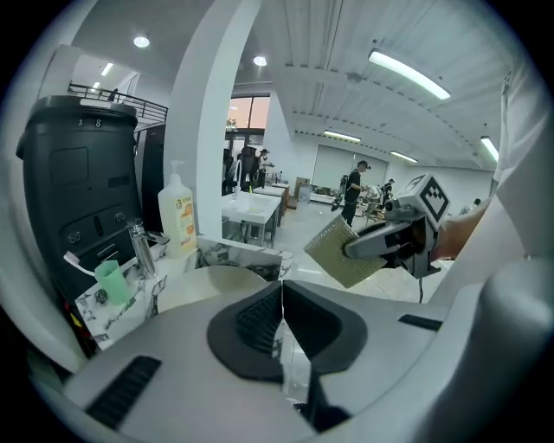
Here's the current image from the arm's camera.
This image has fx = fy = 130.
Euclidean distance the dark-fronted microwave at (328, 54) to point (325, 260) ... not in view
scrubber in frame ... true
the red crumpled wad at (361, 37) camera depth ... red crumpled wad not found
